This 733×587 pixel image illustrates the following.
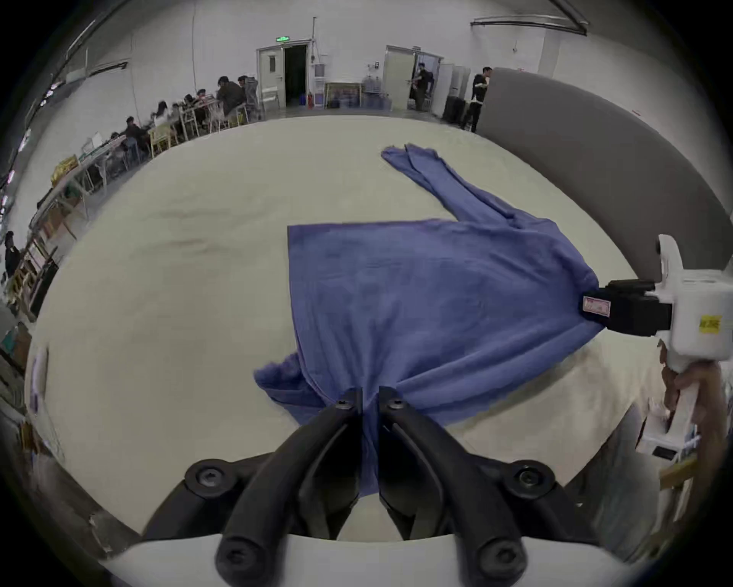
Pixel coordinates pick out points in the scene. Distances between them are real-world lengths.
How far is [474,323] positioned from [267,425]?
0.202 m

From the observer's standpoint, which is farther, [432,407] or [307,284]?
[307,284]

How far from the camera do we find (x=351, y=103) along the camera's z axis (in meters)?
4.270

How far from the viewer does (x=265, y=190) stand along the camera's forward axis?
335 mm

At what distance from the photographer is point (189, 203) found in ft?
1.035

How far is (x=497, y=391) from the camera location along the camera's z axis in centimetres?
15.9

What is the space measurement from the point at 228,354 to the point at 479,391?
0.222 m

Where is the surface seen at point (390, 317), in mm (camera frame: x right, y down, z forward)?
(22, 21, 197)

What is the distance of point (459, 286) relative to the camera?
211 millimetres

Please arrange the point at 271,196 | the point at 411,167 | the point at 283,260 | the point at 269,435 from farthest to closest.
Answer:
1. the point at 411,167
2. the point at 271,196
3. the point at 283,260
4. the point at 269,435

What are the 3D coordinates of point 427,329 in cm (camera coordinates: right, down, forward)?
(5.4, 3.2, 18.6)

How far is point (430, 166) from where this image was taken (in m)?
0.434

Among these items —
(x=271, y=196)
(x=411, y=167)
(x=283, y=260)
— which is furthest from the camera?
(x=411, y=167)

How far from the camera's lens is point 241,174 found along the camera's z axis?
385mm

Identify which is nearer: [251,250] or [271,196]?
[251,250]

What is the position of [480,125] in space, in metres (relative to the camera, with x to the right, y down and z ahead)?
(0.714, -1.061, 0.971)

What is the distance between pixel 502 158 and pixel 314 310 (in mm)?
977

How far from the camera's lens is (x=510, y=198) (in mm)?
415

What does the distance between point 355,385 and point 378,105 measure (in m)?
6.599

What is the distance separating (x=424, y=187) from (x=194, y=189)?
0.500m

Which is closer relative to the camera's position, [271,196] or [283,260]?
[283,260]

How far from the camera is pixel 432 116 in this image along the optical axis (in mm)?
4765

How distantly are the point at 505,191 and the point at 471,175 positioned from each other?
9.8 cm
